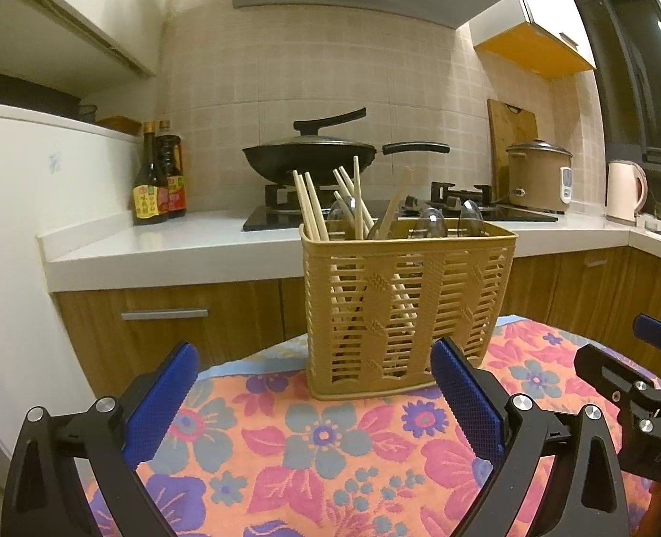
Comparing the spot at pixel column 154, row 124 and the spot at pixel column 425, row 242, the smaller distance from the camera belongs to the spot at pixel column 425, row 242.
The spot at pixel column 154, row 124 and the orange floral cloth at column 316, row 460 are 78.9 centimeters apart.
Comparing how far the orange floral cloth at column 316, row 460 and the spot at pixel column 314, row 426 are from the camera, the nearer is the orange floral cloth at column 316, row 460.
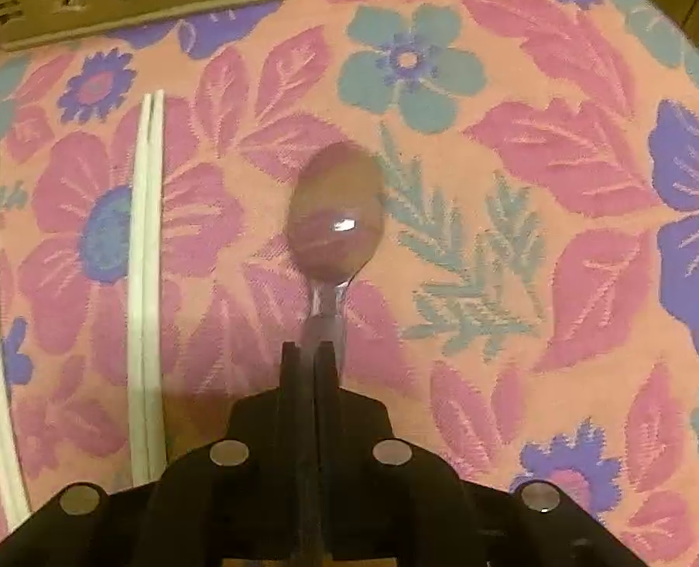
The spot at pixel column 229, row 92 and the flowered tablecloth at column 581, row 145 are 14.1 centimeters apart.
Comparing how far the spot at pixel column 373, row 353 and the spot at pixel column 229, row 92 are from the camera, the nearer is the spot at pixel column 373, row 353.
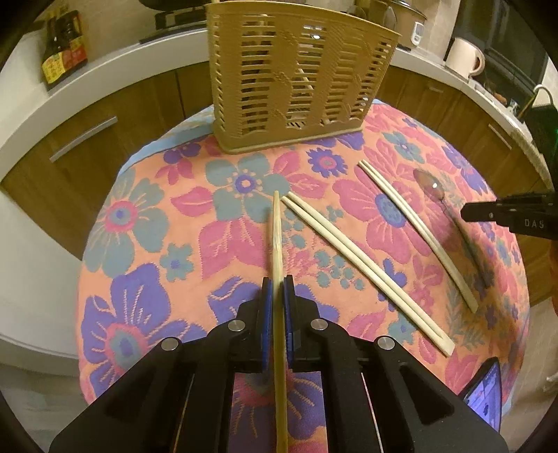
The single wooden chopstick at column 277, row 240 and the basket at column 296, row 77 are 13.6 centimeters apart.
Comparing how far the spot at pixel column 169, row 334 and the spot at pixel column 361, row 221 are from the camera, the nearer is the spot at pixel column 169, row 334.
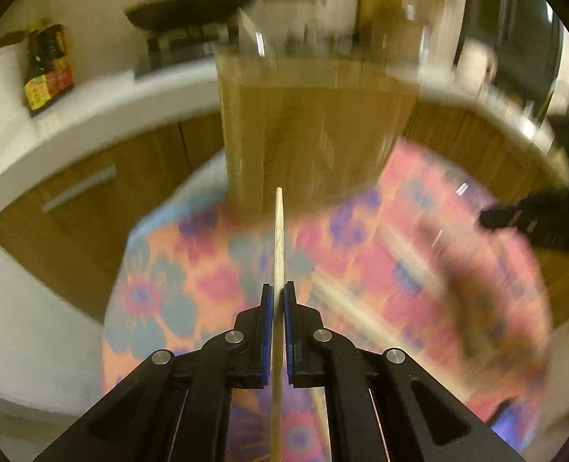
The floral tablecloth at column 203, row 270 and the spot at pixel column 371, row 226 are 17.5 centimeters apart.
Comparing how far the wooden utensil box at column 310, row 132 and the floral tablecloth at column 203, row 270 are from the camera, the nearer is the wooden utensil box.
